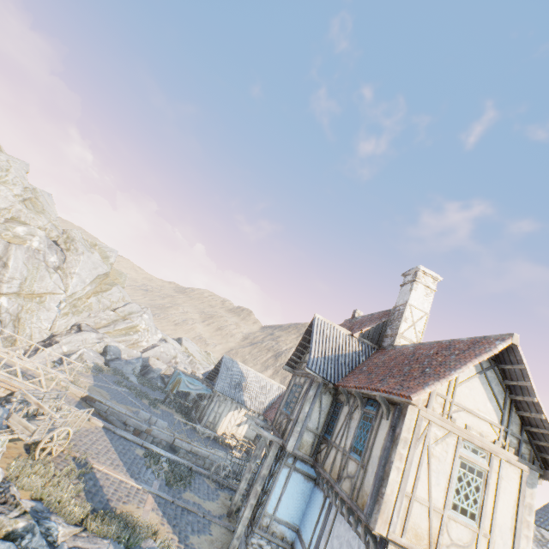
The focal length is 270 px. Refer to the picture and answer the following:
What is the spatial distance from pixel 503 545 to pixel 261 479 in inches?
297

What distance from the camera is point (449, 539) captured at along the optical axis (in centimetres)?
666

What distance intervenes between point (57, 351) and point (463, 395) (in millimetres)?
34533

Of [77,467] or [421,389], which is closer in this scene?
[421,389]

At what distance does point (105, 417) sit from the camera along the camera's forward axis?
17.8 metres

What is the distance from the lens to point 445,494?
22.8ft

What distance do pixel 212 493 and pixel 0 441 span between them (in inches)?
380

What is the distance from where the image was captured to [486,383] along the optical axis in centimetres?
818

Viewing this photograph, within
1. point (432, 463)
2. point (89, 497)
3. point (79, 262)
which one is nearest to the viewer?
point (432, 463)

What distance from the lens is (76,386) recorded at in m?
18.4

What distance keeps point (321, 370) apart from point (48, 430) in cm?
1053

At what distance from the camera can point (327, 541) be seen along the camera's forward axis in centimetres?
854

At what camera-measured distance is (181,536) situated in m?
9.66

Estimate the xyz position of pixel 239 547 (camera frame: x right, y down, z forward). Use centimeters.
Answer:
(-133, 1047, 1052)

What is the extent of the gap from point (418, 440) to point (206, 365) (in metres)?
44.0

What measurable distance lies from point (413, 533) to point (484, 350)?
497 centimetres

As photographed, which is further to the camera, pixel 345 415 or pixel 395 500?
pixel 345 415

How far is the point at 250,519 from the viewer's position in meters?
10.9

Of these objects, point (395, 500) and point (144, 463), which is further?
point (144, 463)

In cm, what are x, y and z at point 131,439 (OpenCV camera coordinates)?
(-771, 891, 1481)

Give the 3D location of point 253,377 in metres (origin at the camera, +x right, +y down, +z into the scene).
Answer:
(-2.11, 10.37, 27.53)

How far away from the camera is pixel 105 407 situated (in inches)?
705

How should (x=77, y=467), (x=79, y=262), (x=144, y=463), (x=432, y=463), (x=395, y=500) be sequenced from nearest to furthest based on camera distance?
1. (x=395, y=500)
2. (x=432, y=463)
3. (x=77, y=467)
4. (x=144, y=463)
5. (x=79, y=262)
